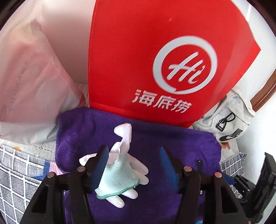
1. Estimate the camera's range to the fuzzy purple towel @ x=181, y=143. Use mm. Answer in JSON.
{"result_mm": 238}
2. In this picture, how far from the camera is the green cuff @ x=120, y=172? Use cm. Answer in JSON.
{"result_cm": 12.0}
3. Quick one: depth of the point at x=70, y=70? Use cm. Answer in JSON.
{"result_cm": 20.3}
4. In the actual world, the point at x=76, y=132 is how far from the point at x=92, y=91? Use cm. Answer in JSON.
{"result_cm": 6.6}
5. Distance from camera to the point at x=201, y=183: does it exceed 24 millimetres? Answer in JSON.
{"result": true}
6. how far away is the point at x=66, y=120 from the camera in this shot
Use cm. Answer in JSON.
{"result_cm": 13.7}
